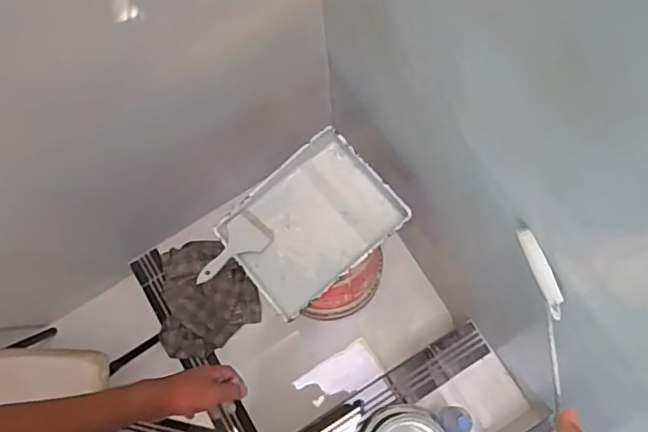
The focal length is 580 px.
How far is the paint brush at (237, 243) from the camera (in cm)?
130.8
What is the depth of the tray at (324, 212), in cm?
131.5
